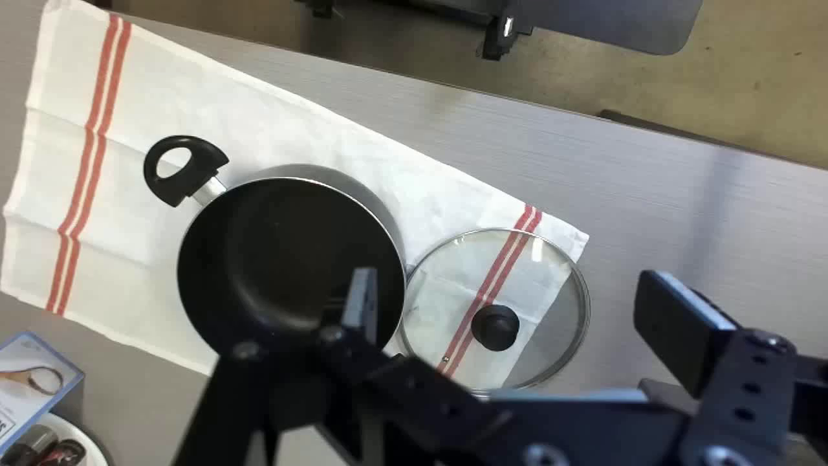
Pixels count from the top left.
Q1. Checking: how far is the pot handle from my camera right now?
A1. 0.486 m.

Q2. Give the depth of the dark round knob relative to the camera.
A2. 0.587 m.

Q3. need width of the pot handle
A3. 0.076 m.

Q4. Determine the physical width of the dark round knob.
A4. 0.058 m.

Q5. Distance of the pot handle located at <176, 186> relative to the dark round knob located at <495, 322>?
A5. 0.392 m.

